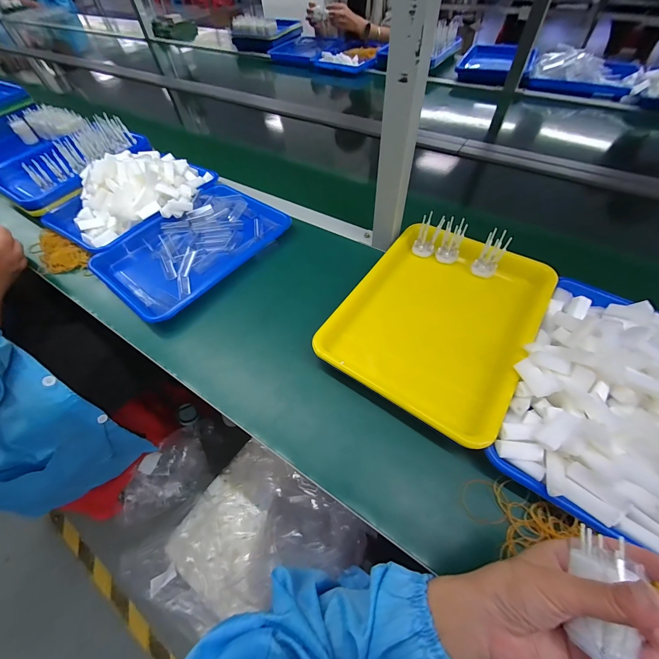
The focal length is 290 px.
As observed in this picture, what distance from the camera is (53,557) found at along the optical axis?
1074mm

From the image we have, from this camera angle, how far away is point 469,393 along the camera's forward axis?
1.361 feet

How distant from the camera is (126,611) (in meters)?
0.857

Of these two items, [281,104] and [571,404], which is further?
[281,104]

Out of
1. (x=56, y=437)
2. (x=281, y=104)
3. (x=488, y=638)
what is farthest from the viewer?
(x=281, y=104)

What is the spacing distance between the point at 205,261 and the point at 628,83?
1.657m

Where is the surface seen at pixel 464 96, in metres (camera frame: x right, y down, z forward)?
(0.564, -0.973, 1.209)

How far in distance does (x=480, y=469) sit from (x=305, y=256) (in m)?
0.460

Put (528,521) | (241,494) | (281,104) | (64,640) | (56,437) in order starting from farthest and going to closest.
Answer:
(281,104) → (64,640) → (241,494) → (56,437) → (528,521)

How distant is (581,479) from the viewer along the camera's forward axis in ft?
0.962

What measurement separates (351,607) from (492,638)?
111 mm

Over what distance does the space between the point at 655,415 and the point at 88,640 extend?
174.5 cm

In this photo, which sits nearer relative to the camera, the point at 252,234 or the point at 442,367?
the point at 442,367

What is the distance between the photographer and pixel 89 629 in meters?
1.049

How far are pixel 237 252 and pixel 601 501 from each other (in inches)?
24.52

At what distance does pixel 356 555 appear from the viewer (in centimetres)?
53.8

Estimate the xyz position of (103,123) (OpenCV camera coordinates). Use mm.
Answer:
(-605, -552, 774)

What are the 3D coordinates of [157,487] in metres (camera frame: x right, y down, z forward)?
(-0.580, 0.532, 0.974)

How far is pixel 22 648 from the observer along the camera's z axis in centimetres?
94.5

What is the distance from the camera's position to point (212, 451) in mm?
1016

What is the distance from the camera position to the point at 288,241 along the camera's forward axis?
1.909ft

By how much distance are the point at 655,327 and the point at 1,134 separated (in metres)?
1.660

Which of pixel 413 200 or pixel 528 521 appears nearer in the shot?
pixel 528 521
